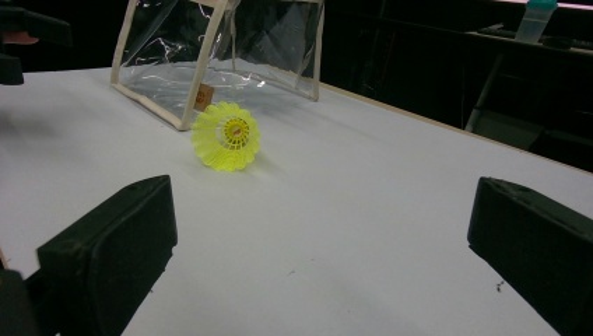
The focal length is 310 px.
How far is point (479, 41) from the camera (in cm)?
98.0
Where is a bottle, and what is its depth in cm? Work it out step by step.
Location: (534, 20)
Edge pixels: (524, 16), (546, 24)
Size in the image = √((546 - 524)² + (24 - 16)²) = 23 px
Physical size ≈ 7.1 cm
Distance = focal length × physical size / size in the image = 310 × 7.1 / 23 = 95.7 cm
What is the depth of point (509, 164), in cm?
38.4
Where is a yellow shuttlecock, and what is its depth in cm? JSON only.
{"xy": [227, 136], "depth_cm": 29.1}
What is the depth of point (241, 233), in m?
0.225
